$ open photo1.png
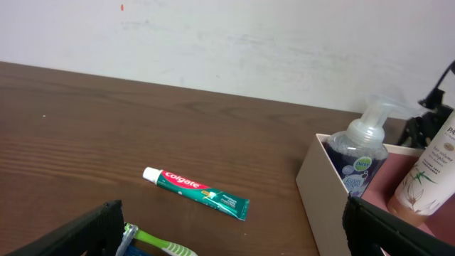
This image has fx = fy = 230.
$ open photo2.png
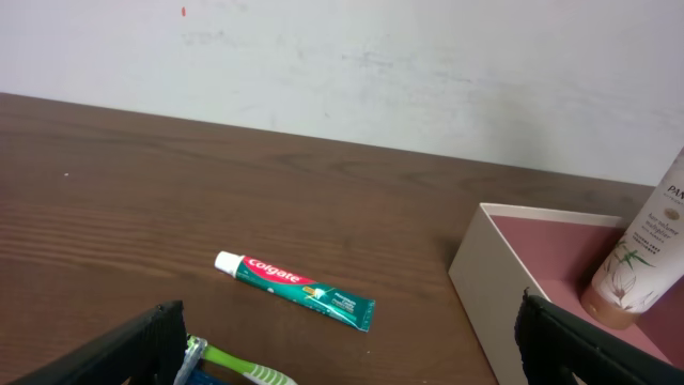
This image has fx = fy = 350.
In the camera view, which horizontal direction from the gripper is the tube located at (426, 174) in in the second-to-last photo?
right

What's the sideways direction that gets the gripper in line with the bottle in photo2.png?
right

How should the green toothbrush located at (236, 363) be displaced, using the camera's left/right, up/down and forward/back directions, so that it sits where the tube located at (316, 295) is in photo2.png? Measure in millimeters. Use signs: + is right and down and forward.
+51, -31, +57

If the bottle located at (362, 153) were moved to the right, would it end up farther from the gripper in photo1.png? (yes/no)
yes

